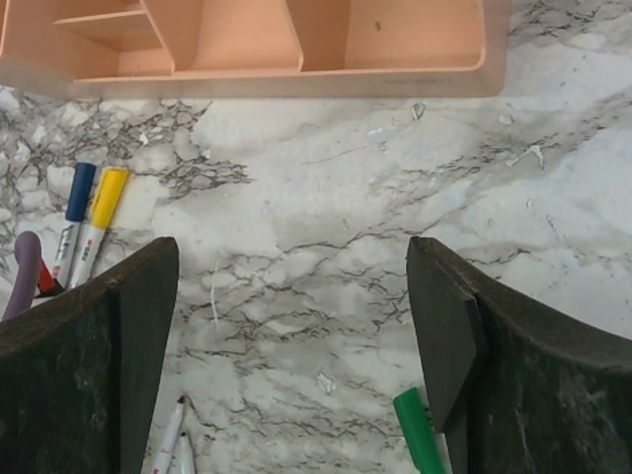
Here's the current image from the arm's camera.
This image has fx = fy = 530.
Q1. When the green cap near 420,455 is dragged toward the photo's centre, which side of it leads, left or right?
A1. Left

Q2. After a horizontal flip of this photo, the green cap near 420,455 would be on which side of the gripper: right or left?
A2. Left

